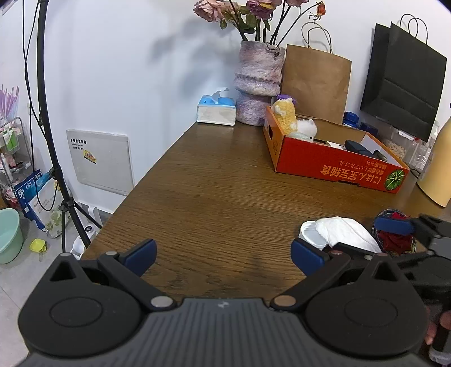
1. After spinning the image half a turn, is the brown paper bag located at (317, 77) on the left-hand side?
yes
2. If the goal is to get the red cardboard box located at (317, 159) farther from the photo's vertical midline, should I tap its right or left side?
left
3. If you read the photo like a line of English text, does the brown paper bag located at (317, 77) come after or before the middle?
after
